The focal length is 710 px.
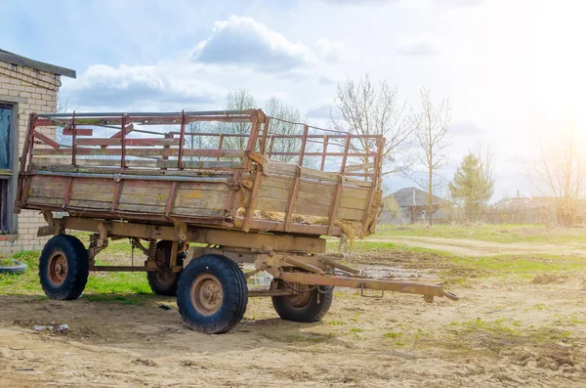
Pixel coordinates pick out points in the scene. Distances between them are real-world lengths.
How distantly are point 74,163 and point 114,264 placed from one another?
5853 mm

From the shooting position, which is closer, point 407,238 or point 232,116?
point 232,116

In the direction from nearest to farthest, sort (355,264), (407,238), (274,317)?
(274,317) < (355,264) < (407,238)

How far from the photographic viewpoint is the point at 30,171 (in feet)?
36.5

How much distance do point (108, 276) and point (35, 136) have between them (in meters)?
4.12

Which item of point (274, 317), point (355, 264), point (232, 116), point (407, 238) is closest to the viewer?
point (232, 116)

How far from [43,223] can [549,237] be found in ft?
73.5

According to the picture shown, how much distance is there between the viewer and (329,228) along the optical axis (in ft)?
31.0

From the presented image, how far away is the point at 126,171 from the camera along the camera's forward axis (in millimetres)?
9500

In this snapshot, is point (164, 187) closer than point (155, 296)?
Yes

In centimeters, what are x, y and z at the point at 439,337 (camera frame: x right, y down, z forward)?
(179, 176, 871)

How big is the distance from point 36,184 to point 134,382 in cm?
588

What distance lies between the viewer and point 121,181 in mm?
9570

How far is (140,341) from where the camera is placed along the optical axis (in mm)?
8125

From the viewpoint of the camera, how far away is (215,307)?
8656 mm

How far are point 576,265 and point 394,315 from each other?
1047cm

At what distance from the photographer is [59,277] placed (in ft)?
36.1

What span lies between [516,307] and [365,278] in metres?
3.90

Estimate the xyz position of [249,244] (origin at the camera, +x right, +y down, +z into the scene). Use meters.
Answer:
(-0.55, 0.64, 8.99)

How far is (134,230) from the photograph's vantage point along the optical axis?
10.2 m

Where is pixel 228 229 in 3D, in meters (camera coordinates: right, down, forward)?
(-0.82, 0.45, 8.99)

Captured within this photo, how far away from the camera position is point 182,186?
28.7ft

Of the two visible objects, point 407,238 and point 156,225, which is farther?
point 407,238
